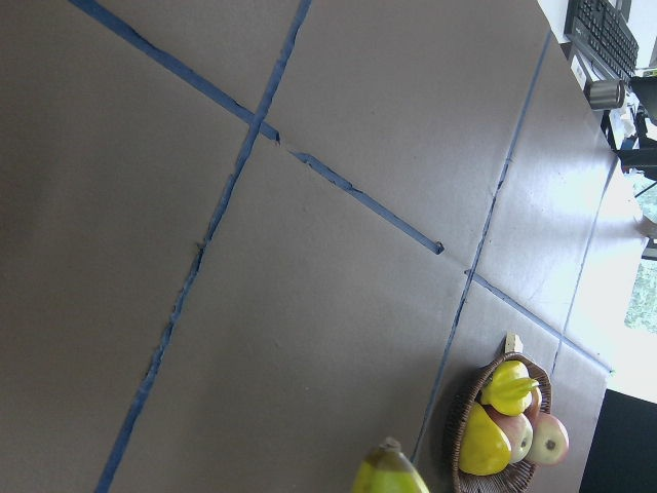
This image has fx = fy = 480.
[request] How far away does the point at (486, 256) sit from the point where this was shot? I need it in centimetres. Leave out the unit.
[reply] 67
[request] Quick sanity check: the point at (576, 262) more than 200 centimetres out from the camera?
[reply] Nope
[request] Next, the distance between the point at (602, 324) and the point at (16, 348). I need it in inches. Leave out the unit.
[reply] 45
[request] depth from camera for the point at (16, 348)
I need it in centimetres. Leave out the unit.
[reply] 29
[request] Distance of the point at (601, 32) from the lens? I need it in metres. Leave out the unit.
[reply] 1.07
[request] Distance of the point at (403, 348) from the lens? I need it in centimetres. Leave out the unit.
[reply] 57
